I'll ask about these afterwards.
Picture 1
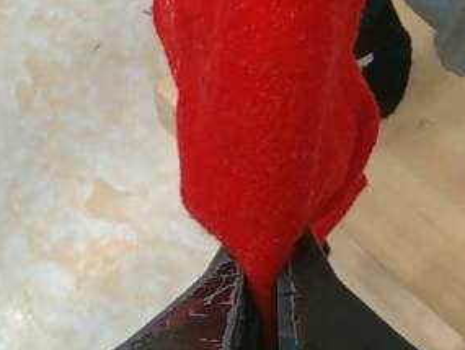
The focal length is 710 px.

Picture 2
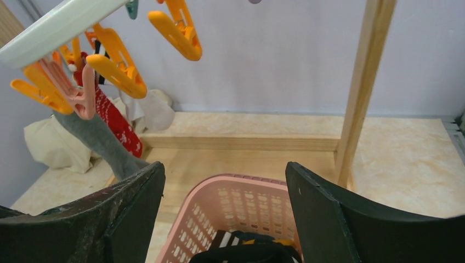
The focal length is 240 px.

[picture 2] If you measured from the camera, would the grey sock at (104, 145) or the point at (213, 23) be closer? grey sock at (104, 145)
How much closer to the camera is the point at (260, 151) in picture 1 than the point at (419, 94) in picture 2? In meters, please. 0.511
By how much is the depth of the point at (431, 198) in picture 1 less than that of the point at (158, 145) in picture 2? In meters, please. 0.218
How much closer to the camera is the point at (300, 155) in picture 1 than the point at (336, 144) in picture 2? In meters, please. 0.466
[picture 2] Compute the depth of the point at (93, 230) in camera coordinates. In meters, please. 0.071
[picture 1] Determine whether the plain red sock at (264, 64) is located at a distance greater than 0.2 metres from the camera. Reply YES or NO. NO
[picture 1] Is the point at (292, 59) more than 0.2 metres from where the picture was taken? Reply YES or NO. NO
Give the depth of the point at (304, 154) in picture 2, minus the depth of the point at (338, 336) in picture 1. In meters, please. 0.511
